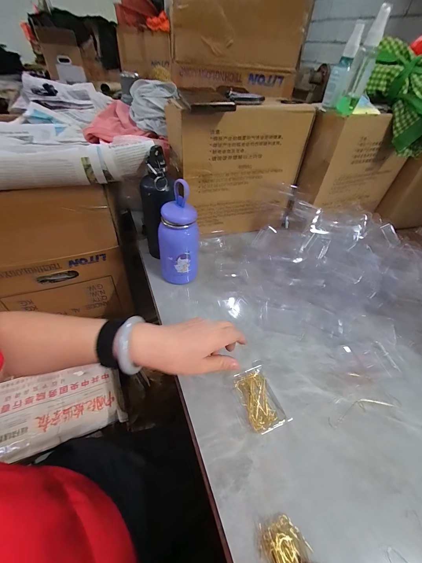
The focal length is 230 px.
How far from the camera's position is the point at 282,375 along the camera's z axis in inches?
14.03

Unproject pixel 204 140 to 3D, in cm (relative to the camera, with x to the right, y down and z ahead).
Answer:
(-1.2, -26.9, 44.8)

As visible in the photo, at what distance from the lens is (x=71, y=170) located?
1.343 ft

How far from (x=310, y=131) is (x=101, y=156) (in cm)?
42.7

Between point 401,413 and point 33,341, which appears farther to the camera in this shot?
point 401,413

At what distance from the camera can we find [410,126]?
1.565ft

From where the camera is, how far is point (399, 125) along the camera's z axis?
1.586 feet

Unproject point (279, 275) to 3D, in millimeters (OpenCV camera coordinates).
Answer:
(141, -13, 487)

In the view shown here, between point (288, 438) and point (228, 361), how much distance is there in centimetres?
12.2

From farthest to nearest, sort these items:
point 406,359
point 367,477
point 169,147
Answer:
point 169,147
point 406,359
point 367,477

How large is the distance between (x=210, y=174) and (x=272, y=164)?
14.7 centimetres

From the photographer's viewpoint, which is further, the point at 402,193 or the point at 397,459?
the point at 402,193

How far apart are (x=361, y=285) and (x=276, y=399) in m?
0.30

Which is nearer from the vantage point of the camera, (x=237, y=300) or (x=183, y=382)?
(x=183, y=382)

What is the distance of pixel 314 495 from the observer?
0.853 feet

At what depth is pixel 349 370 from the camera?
37.0 centimetres

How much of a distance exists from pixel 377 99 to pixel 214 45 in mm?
405

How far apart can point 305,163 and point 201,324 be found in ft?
1.57

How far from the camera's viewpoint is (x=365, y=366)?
0.38m

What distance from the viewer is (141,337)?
27.4 centimetres

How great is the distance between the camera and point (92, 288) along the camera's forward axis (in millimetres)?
643

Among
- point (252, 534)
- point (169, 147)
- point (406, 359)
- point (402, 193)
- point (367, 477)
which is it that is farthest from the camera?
point (402, 193)

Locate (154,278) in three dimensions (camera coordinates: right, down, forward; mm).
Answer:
(-119, -6, 492)
